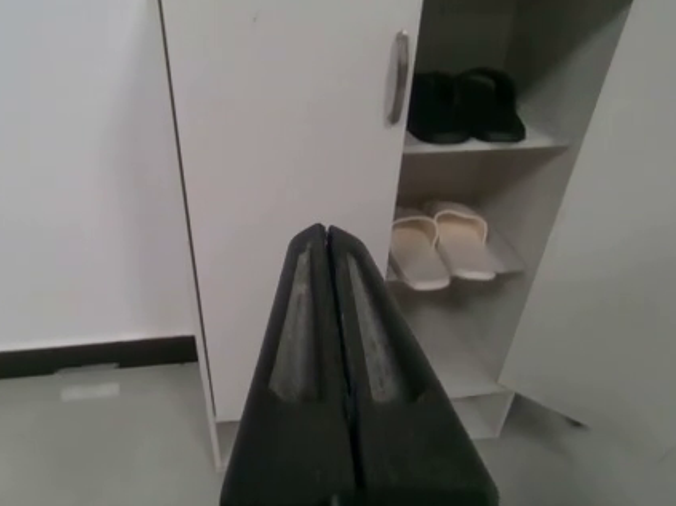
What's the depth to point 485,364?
90.6 cm

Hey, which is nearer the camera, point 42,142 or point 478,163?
Point 42,142

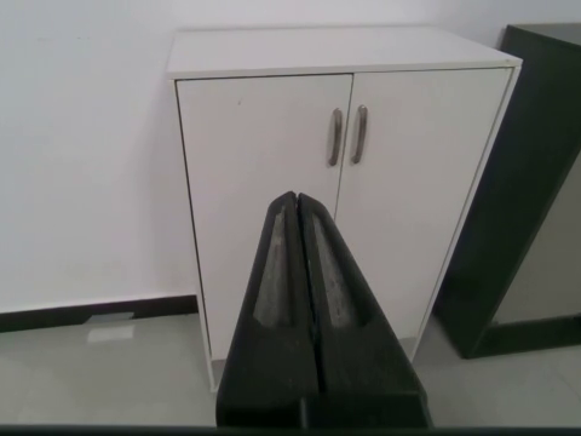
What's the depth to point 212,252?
67.6 cm

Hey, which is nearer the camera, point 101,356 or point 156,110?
Point 156,110

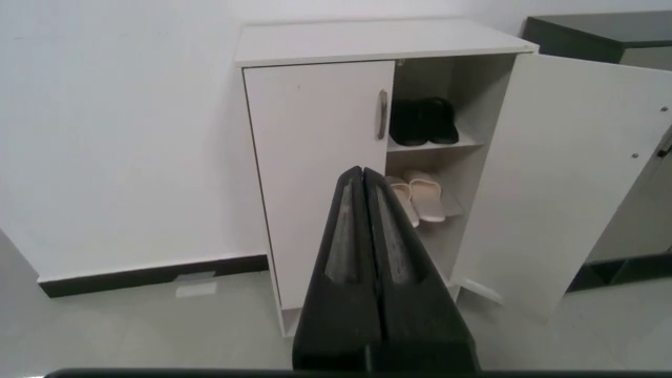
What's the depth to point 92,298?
102.9 cm

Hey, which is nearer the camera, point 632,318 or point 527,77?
Point 527,77

